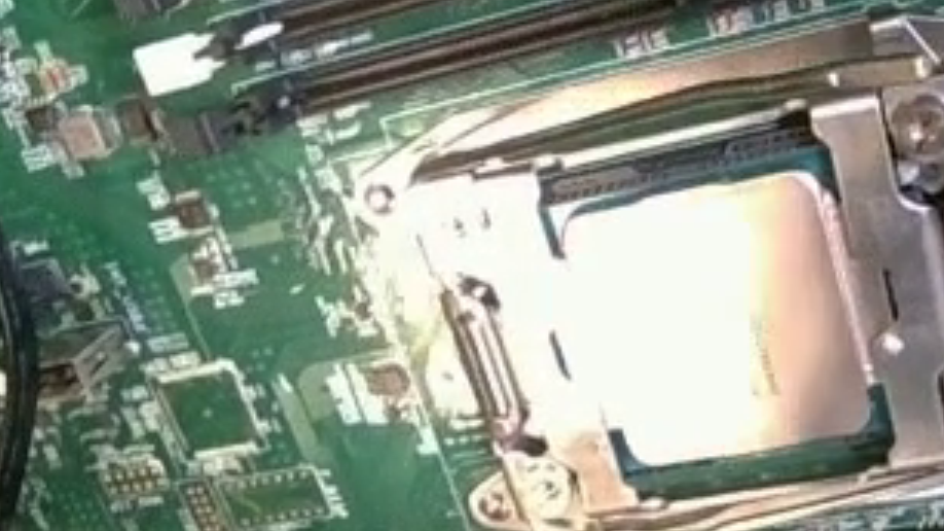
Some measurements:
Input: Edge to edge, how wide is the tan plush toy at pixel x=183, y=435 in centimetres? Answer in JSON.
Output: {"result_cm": null}
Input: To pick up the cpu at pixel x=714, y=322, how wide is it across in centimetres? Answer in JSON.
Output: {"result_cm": 4.3}
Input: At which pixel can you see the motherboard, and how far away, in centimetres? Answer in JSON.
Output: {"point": [282, 427], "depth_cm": 20.7}
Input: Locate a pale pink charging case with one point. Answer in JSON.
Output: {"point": null}
